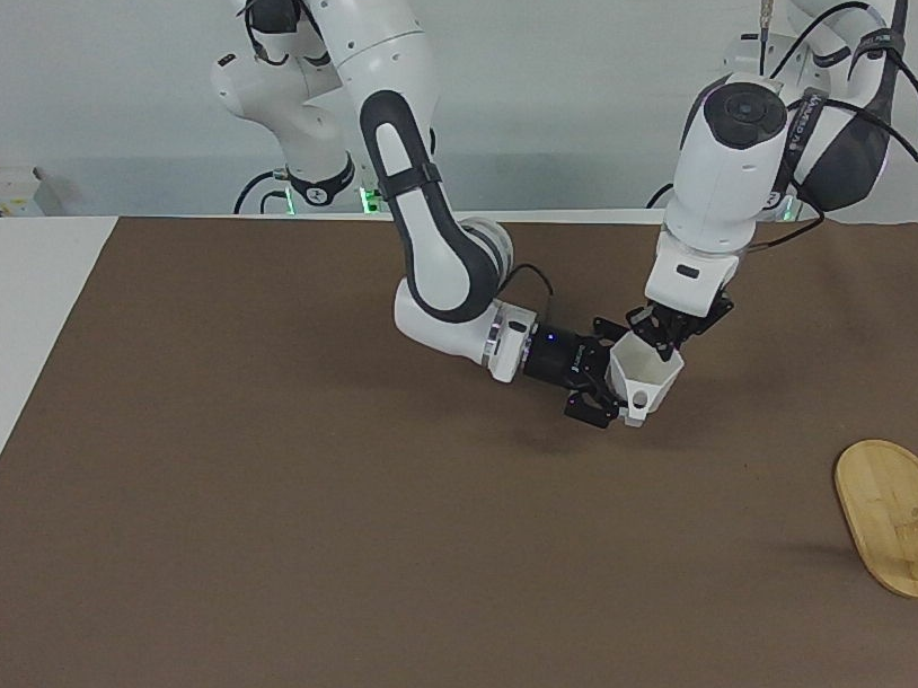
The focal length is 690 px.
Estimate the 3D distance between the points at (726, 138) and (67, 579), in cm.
91.2
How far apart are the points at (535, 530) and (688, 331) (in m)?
0.330
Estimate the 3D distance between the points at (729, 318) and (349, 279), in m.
0.629
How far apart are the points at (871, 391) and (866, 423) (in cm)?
5.9
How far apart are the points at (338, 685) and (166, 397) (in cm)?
49.9
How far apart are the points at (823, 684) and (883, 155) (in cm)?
58.9
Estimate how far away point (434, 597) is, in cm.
85.7
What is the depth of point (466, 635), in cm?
83.0
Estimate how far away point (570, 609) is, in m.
0.851
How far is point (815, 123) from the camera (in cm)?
62.2
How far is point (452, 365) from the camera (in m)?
1.057
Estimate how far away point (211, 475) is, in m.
0.944
